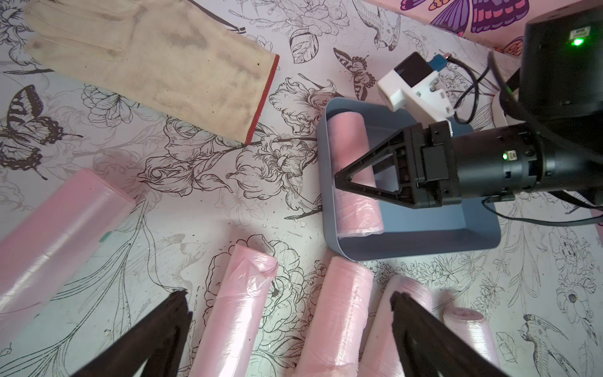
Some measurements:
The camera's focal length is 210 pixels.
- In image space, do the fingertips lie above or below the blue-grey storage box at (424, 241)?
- Below.
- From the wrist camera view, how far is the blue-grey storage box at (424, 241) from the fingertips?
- About 10.5 inches.
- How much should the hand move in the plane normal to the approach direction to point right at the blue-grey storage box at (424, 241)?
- 7.2 inches to the right and 4.3 inches down.
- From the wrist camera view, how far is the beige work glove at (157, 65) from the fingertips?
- About 10.1 inches.
